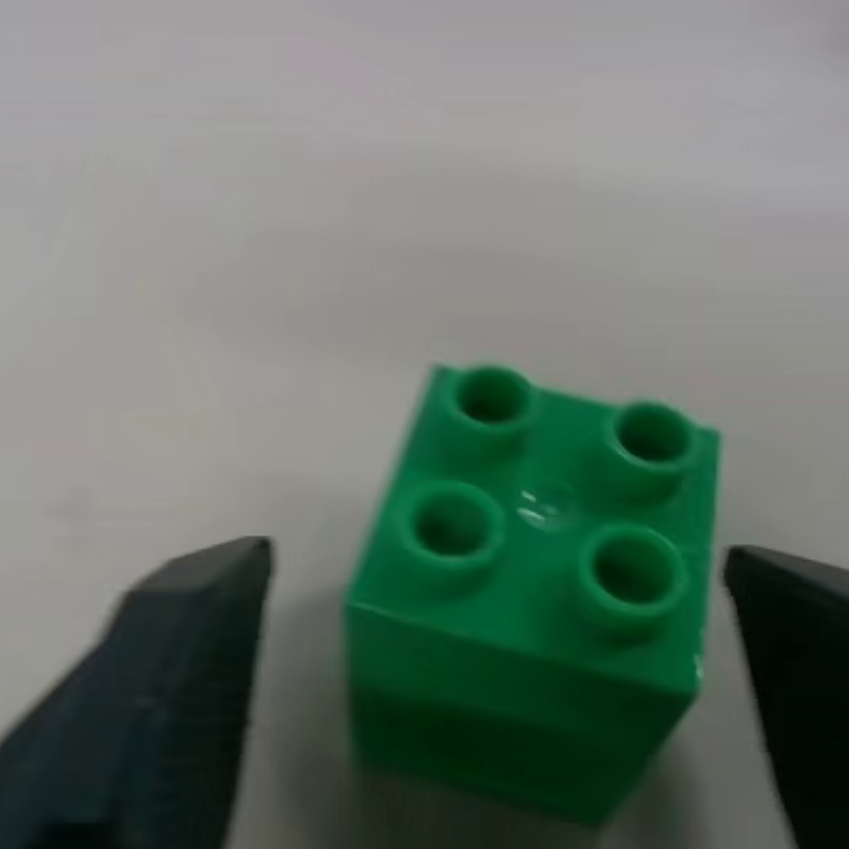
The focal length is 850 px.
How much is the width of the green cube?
Around 3.3 cm

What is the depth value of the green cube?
Around 8.1 cm

